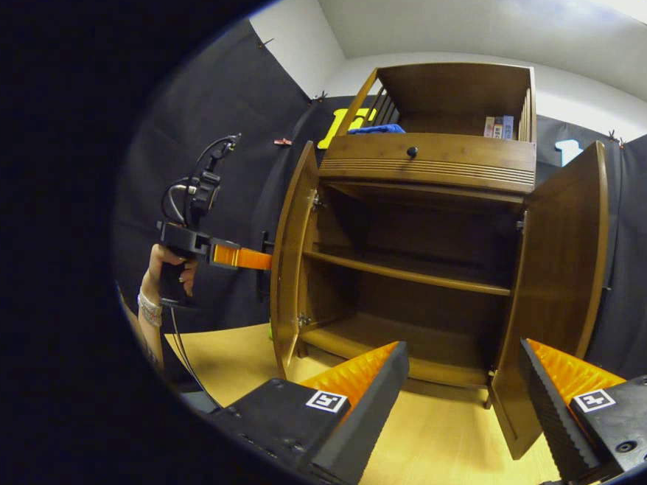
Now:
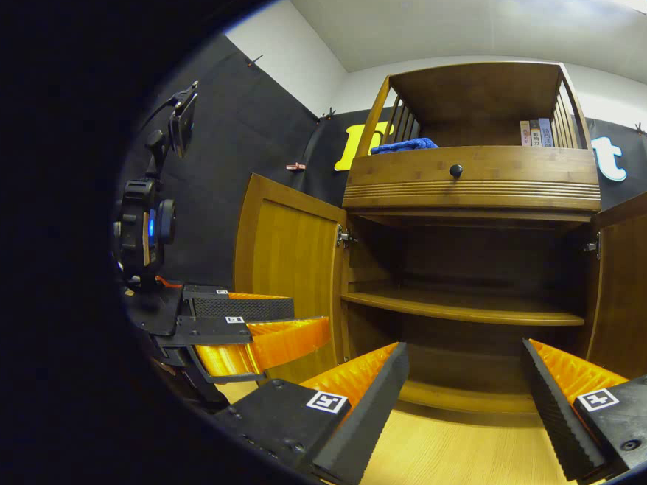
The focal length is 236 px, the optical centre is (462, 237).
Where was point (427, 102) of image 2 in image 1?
[407, 94]
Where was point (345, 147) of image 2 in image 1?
[330, 127]
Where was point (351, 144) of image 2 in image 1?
[335, 126]
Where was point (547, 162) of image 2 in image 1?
[491, 150]
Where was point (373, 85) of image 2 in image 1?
[363, 74]
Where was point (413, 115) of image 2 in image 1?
[394, 104]
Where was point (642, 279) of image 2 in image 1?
[548, 246]
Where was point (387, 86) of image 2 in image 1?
[374, 77]
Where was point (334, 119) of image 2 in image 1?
[325, 102]
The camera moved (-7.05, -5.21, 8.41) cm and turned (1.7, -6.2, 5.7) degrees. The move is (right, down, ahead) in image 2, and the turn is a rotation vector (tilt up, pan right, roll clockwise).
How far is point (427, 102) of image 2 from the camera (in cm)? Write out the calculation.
Same point in image 1: (407, 94)
Lens distortion: too large to triangulate
Depth by eye ≈ 79.4 cm
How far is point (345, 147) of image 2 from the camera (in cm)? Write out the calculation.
Same point in image 1: (330, 127)
Lens distortion: too large to triangulate
Depth by eye ≈ 103.2 cm
